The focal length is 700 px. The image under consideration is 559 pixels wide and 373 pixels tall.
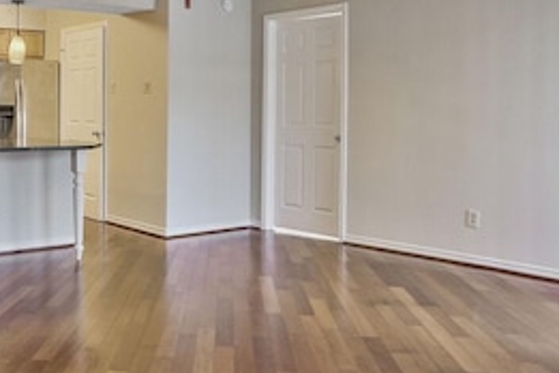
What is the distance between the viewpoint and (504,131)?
519 cm

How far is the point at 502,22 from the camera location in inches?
202

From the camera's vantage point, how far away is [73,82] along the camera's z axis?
23.7ft

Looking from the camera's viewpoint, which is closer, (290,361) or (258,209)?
(290,361)

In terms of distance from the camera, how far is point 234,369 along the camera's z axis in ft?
10.3

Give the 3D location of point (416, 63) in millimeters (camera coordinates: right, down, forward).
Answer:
(1038, -964, 5578)

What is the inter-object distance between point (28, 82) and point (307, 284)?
3.99 m

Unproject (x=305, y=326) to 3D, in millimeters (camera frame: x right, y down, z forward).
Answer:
(115, 713, 3788)

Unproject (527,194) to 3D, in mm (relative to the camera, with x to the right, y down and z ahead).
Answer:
(1664, 29, 5135)

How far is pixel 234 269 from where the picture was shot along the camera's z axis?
5.10 m

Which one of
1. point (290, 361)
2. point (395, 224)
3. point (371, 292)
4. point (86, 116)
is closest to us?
point (290, 361)

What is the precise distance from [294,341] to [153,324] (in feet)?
2.45

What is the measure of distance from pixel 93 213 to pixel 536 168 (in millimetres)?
4203

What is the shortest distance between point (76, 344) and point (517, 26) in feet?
11.9

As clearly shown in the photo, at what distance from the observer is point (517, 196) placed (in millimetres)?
5184

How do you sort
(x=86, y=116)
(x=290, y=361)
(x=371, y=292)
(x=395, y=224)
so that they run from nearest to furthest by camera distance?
1. (x=290, y=361)
2. (x=371, y=292)
3. (x=395, y=224)
4. (x=86, y=116)

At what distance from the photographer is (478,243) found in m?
5.39

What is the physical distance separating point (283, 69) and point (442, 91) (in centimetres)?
160

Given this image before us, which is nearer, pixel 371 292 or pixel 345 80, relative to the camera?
pixel 371 292

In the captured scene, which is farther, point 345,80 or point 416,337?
point 345,80

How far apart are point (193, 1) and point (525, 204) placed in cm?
316

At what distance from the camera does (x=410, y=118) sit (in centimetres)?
565

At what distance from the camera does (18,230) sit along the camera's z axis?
212 inches
